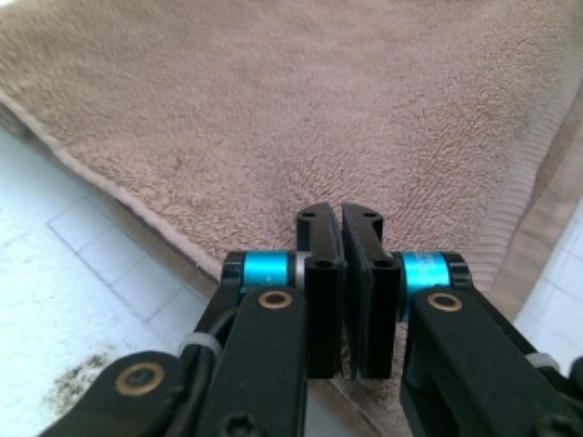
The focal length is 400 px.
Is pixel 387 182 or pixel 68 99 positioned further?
pixel 68 99

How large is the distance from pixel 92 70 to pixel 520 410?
0.24 metres

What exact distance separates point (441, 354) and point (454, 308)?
0.01 m

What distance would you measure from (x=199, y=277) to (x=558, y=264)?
156 mm

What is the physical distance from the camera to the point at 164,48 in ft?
0.75

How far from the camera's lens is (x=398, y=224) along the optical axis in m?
0.16

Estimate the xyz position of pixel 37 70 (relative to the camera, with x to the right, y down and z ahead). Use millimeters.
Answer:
(-132, -77, 206)

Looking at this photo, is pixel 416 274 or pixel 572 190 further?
pixel 572 190

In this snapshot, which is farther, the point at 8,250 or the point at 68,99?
the point at 68,99

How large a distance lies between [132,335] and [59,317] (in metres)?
0.03

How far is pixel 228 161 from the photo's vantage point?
0.19 metres

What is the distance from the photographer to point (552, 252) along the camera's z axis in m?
0.17

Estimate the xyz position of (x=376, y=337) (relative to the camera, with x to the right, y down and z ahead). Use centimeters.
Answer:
(1.7, 2.4, 8.0)

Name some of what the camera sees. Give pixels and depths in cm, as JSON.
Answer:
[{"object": "towel", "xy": [276, 110], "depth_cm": 20.7}]

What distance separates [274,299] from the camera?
0.07 m

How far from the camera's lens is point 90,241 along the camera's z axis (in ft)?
0.57

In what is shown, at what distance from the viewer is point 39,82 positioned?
0.20m

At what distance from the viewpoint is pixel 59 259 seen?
0.17 m
